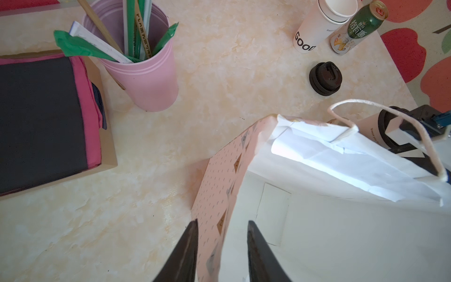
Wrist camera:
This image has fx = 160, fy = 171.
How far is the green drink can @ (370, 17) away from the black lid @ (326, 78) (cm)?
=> 15.6 cm
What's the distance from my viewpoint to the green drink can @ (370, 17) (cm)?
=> 38.5 cm
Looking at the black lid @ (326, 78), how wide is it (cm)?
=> 8.7 cm
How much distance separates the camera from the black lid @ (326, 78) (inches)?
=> 16.7 in
